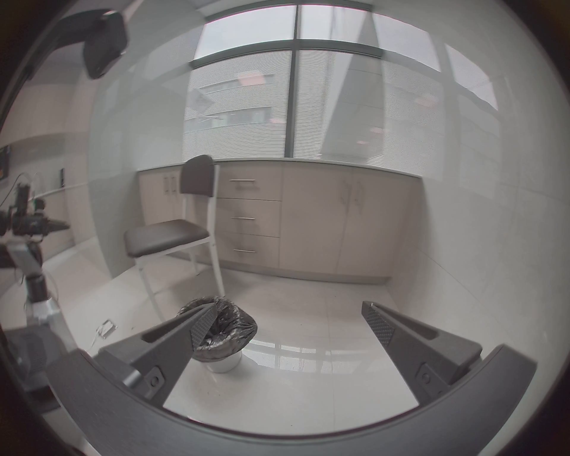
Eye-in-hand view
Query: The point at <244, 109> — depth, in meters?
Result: 1.162 m.
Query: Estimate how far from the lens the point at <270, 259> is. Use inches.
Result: 39.3 in.
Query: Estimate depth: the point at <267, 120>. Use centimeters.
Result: 116.9 cm.
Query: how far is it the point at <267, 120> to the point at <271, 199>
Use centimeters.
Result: 83.6 cm.
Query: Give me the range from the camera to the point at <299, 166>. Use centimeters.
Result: 78.5 cm.
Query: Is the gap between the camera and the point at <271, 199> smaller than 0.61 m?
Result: No.
